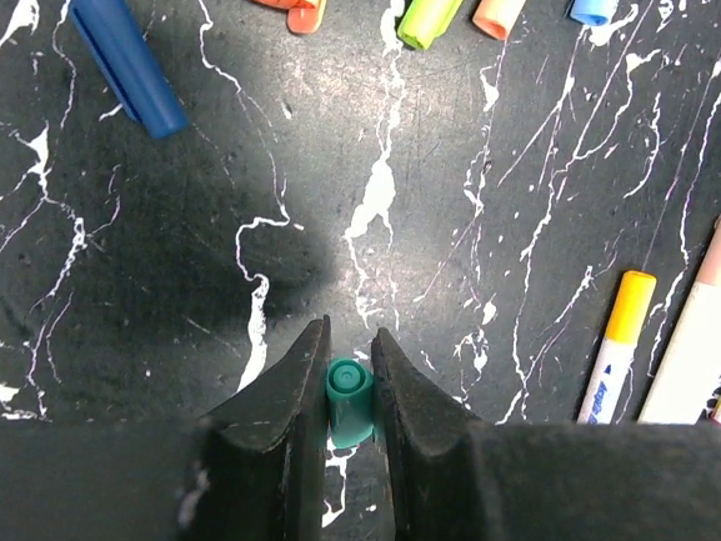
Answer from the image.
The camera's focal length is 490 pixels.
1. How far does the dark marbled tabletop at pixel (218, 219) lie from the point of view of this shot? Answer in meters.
about 0.157 m
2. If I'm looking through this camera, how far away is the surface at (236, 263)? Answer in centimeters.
about 16.3 cm
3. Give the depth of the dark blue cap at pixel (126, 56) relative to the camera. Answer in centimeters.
about 12.7 cm
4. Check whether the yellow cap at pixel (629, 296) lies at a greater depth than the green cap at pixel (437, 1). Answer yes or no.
yes
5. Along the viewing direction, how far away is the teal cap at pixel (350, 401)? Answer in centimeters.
about 12.4 cm
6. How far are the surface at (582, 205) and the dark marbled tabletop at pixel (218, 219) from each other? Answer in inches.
about 5.4 in
